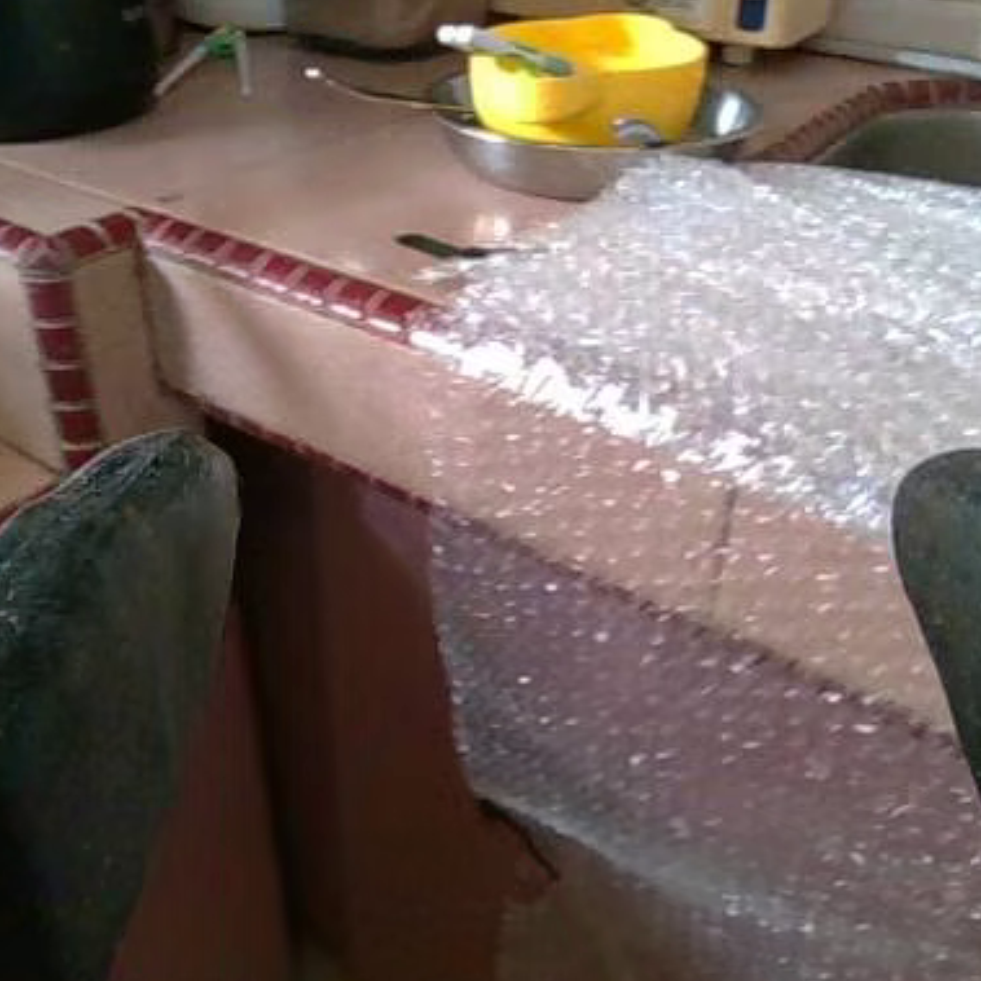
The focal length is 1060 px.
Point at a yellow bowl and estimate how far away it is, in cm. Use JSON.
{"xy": [661, 71], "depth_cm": 44.4}
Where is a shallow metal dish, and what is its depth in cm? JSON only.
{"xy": [568, 174], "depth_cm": 44.1}
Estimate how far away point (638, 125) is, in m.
0.436
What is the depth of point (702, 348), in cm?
30.9
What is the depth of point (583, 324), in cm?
32.5
